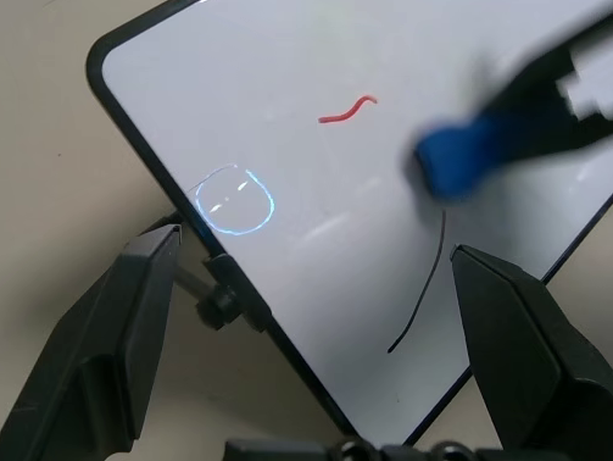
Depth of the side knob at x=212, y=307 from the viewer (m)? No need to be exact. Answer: 0.17 m
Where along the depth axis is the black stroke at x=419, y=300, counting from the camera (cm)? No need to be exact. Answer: 22 cm
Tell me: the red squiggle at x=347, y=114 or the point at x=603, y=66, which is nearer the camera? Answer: The red squiggle at x=347, y=114
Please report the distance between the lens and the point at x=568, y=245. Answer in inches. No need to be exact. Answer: 11 in
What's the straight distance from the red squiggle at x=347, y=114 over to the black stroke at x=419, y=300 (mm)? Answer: 89 mm
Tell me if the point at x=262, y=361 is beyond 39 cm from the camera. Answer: No
